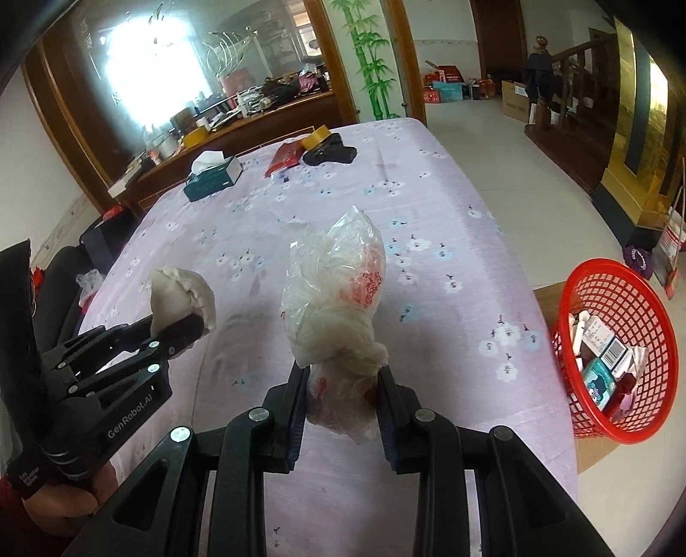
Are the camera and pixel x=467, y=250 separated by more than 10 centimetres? Yes
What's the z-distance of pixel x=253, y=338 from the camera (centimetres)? Around 28.8 centimetres
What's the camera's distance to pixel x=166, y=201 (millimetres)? Around 698 millimetres
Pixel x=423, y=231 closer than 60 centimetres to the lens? Yes
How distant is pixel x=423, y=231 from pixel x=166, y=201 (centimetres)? Around 81.5 centimetres
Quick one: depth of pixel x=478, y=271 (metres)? Around 0.255 metres
